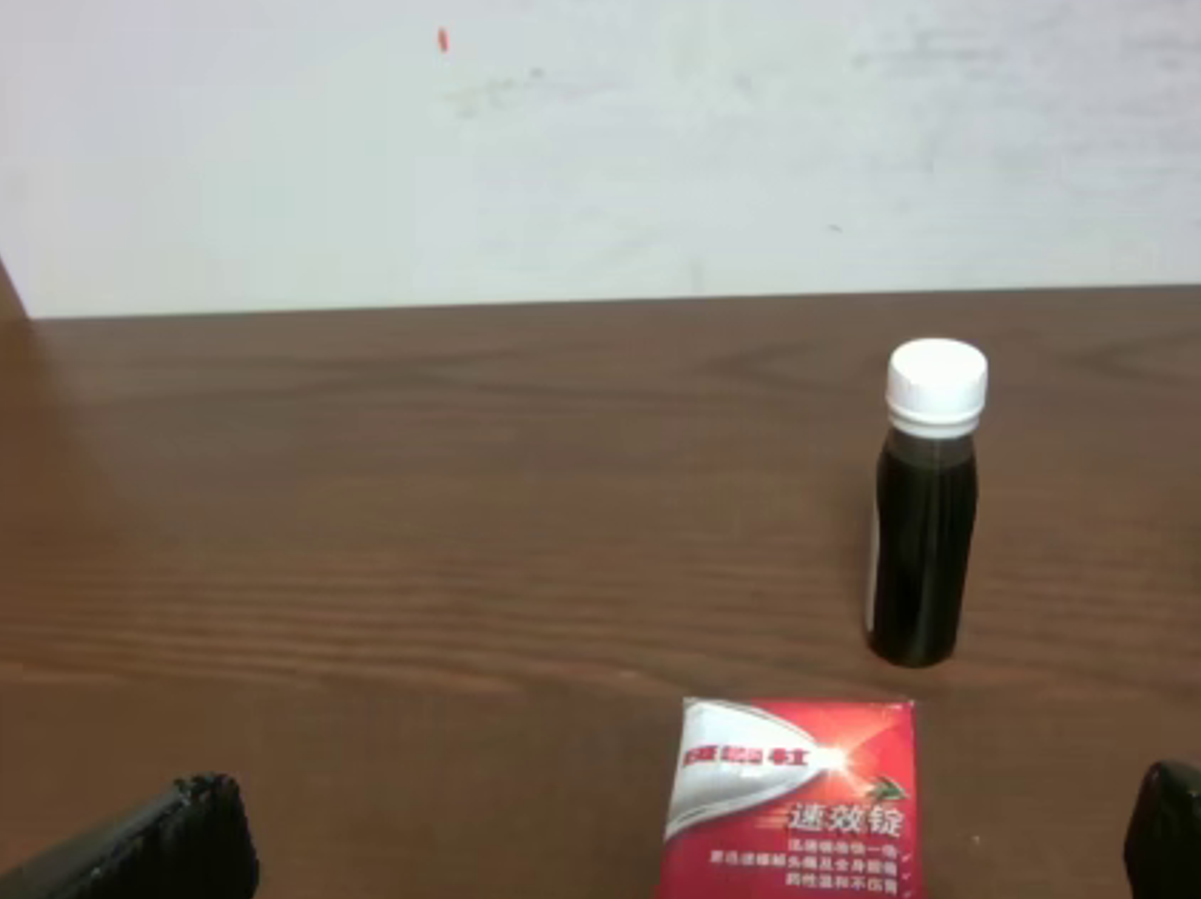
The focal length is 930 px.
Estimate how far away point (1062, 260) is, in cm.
56.2
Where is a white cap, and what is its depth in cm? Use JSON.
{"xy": [934, 368], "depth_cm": 27.4}
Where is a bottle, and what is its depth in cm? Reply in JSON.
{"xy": [923, 470], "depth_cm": 28.9}
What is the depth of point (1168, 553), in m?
0.370
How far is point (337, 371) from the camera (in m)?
0.549
